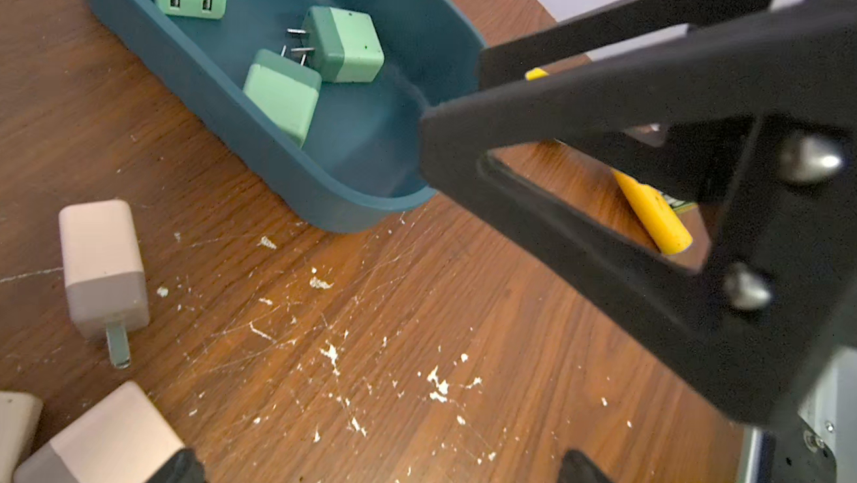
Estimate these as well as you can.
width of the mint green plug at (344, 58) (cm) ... 4.8
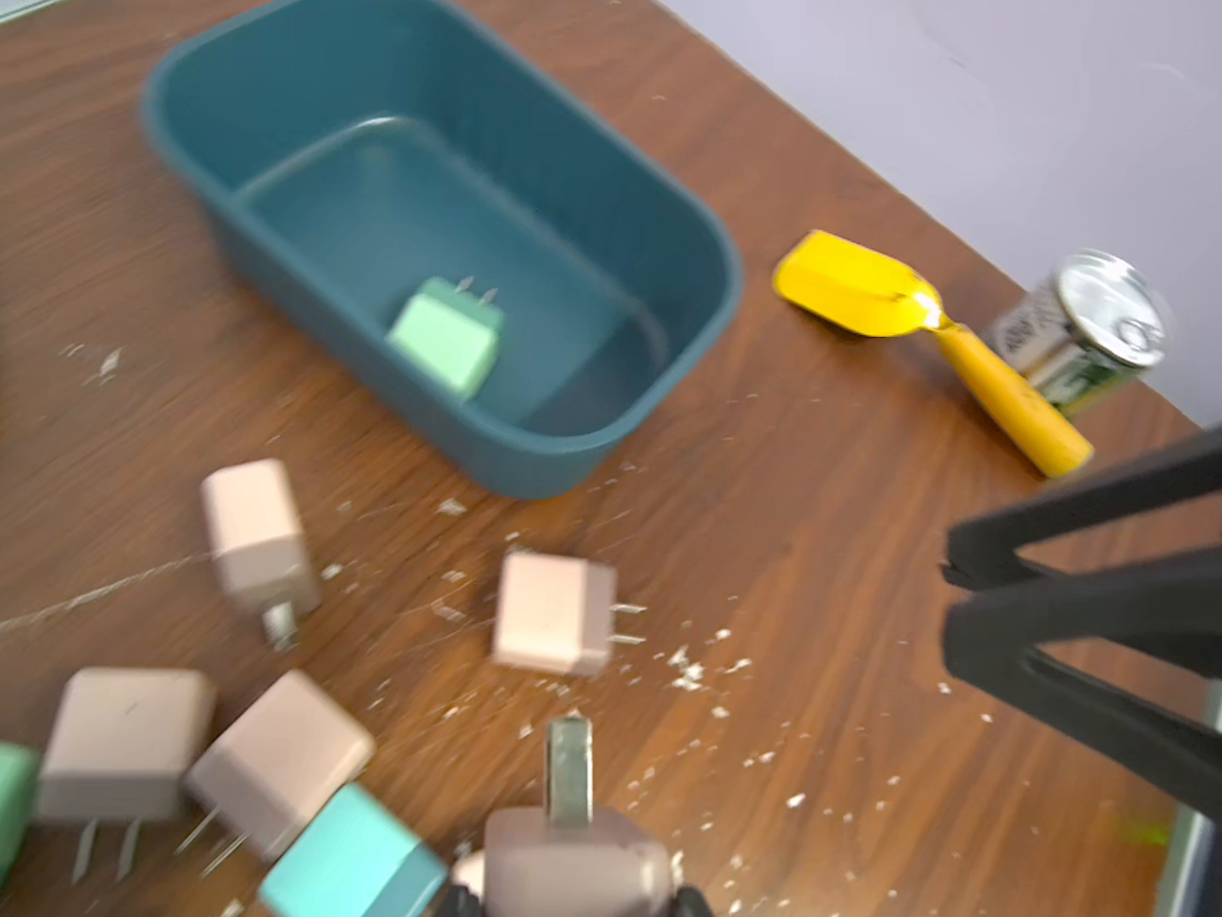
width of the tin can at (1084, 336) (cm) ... 9.2
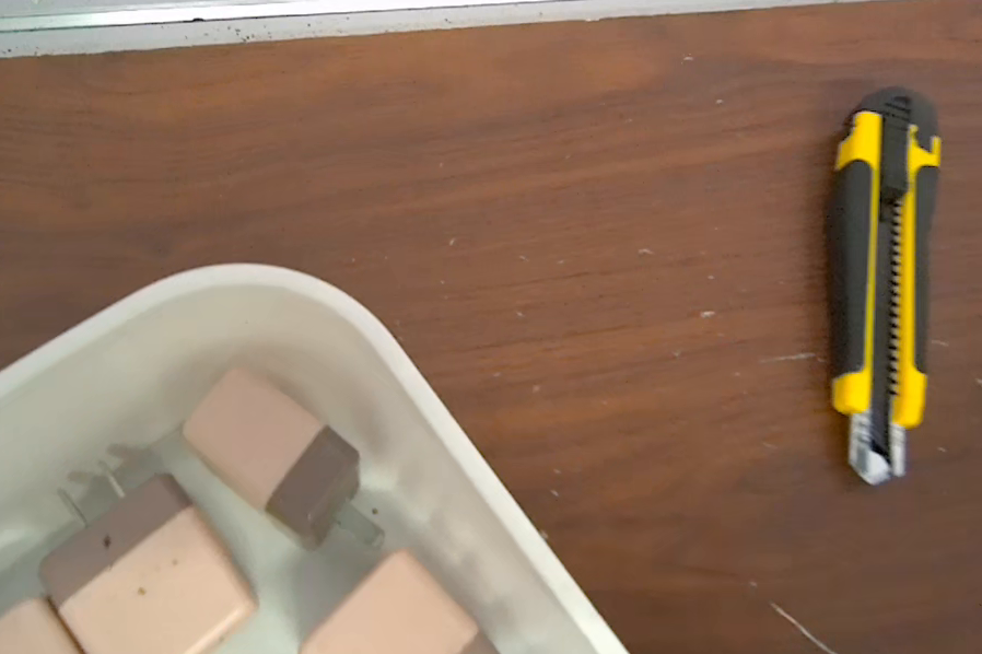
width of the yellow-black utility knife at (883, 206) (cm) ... 3.6
